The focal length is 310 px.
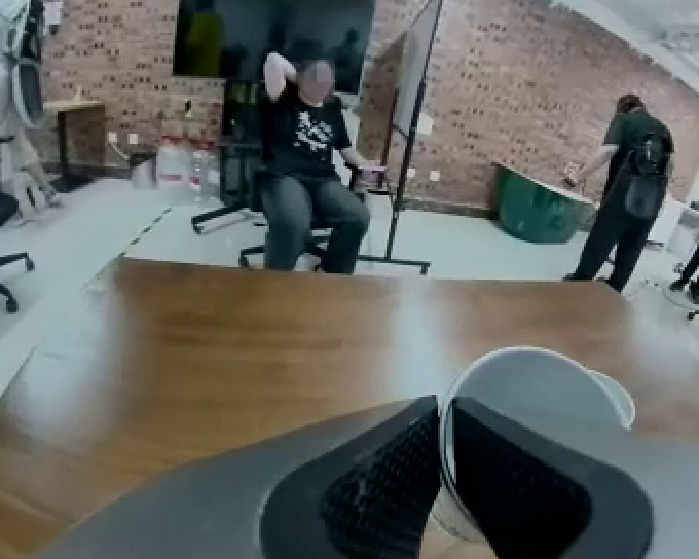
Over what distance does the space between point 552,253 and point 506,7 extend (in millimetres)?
2516

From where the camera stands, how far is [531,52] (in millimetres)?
2216

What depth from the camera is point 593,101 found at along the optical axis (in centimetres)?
242.8

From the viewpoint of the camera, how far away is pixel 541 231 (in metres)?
2.630

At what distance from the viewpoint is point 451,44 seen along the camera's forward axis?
2.240 meters

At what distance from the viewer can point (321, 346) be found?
1.305ft

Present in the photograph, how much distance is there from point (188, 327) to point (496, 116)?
3201mm

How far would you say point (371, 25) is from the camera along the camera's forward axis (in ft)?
5.233

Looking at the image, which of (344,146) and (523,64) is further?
(523,64)

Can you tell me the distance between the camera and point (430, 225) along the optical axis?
278.8 centimetres

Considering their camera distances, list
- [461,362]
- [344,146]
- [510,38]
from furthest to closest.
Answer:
[510,38]
[344,146]
[461,362]

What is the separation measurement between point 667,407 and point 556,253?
9.111 ft

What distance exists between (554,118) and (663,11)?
1983 mm

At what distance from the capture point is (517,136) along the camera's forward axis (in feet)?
8.821

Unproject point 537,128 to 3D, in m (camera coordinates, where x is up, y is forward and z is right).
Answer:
(1.617, 2.630, 1.934)

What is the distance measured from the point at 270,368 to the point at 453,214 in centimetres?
308.3

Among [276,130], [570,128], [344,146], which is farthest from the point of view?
[570,128]

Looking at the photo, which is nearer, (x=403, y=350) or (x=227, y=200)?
(x=403, y=350)

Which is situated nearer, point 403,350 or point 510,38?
point 403,350

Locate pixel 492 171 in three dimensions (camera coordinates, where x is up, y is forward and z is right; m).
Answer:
(1.142, 2.894, 1.468)

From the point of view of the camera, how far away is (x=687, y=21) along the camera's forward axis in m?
1.360

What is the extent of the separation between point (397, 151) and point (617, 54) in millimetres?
2961

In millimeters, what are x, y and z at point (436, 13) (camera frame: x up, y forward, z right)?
(1365, 1211, 361)
